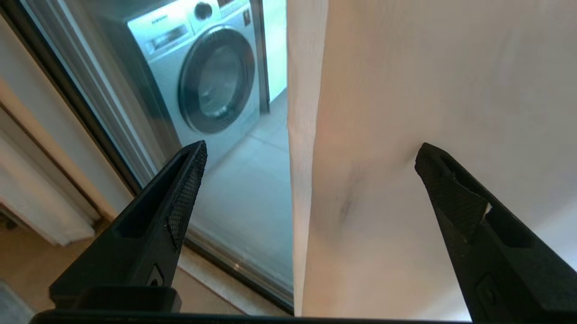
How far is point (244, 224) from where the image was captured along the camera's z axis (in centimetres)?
131.9

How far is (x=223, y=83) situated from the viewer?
126.7 centimetres

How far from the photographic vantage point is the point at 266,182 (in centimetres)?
146.5

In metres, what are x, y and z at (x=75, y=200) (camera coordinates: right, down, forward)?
(-0.879, 0.145, 1.170)

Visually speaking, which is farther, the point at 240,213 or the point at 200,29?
the point at 240,213

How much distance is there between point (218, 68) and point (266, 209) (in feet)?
2.171

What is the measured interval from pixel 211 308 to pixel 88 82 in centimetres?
84.5

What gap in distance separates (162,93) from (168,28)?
8.45 inches

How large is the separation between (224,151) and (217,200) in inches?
10.16

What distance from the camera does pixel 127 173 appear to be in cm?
100.7

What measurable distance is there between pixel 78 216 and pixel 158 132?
52.6 centimetres

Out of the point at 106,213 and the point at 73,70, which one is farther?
the point at 106,213

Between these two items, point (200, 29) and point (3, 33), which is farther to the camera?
point (200, 29)

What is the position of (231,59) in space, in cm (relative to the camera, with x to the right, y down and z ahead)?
(-25.6, -45.3, 124.2)

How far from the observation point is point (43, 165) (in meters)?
1.010

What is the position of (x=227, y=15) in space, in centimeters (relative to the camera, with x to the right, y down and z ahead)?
(-24.8, -57.9, 112.1)

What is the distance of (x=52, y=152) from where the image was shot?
97.2cm

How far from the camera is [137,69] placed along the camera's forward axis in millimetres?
879

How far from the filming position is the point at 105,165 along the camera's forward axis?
3.295 feet

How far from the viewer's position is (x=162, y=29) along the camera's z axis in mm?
915

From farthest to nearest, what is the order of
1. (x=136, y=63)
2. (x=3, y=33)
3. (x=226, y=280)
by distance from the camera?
(x=226, y=280), (x=136, y=63), (x=3, y=33)

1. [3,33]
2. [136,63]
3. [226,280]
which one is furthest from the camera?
[226,280]

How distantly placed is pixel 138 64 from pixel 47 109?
10.65 inches
